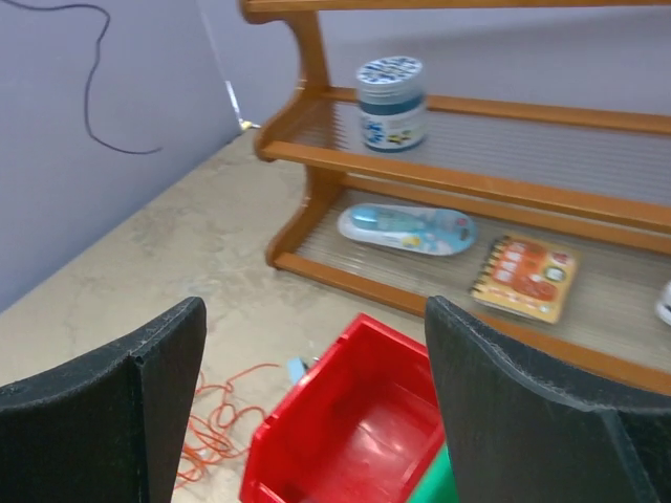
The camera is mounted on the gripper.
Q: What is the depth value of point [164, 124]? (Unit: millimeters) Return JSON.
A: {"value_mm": 790}
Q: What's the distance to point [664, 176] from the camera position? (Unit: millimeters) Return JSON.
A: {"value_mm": 369}
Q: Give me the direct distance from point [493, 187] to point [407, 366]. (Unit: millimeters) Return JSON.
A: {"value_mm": 169}
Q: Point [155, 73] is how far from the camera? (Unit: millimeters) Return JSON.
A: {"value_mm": 748}
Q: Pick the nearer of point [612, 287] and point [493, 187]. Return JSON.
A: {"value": "point [493, 187]"}
